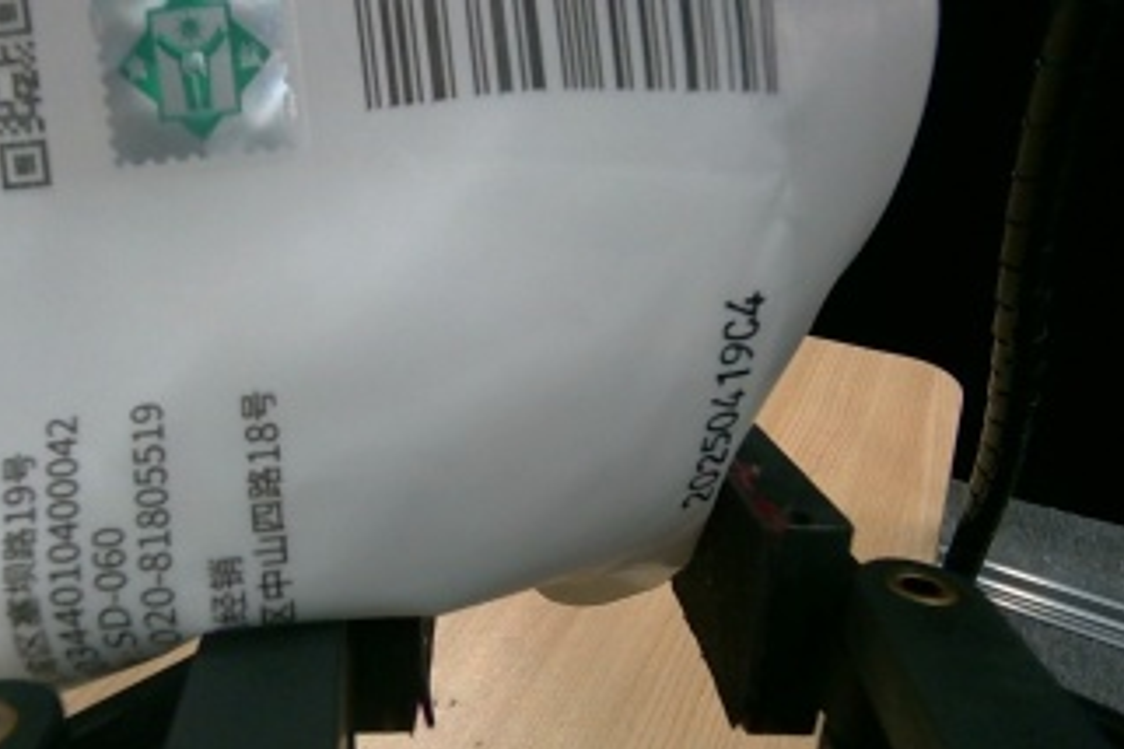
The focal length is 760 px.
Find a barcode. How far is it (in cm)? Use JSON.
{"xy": [446, 47], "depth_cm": 5.8}
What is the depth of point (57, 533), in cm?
6.1
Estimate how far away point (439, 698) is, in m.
0.208
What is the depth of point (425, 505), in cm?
6.5
